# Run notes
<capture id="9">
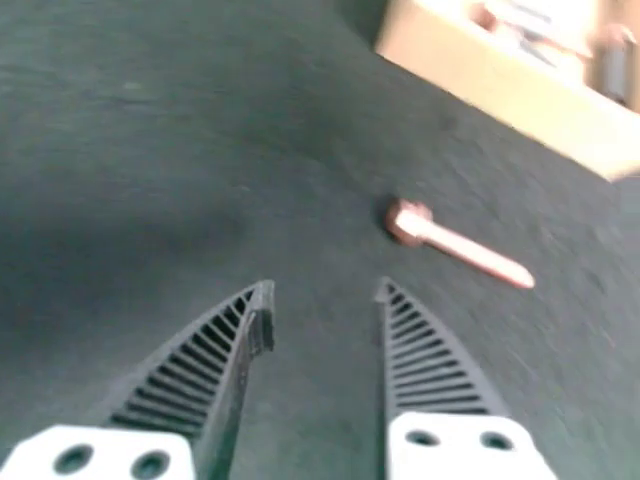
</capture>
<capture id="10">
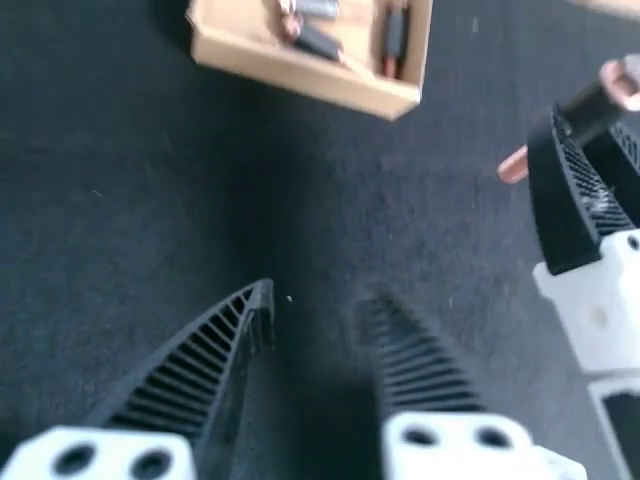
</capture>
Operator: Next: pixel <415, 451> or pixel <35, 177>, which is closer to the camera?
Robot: pixel <415, 451>
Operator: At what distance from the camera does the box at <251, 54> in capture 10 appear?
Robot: 0.293 m
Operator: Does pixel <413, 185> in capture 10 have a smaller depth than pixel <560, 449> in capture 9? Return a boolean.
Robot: false
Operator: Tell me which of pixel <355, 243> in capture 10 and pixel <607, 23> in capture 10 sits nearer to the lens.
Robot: pixel <355, 243> in capture 10
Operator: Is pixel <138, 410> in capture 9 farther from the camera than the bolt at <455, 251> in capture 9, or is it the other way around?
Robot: the bolt at <455, 251> in capture 9
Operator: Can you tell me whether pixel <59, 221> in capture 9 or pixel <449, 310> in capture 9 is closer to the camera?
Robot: pixel <59, 221> in capture 9
